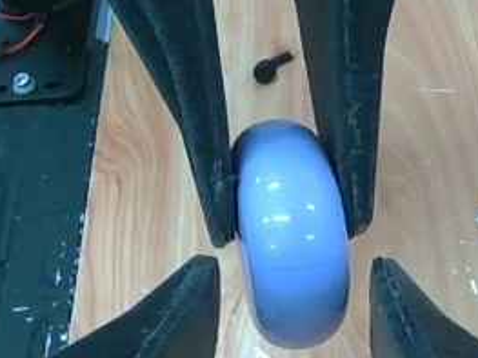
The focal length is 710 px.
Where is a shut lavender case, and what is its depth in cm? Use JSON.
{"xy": [295, 215], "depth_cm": 13.2}
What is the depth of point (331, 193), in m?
0.136
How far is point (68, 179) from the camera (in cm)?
41.7
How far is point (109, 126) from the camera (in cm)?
43.7
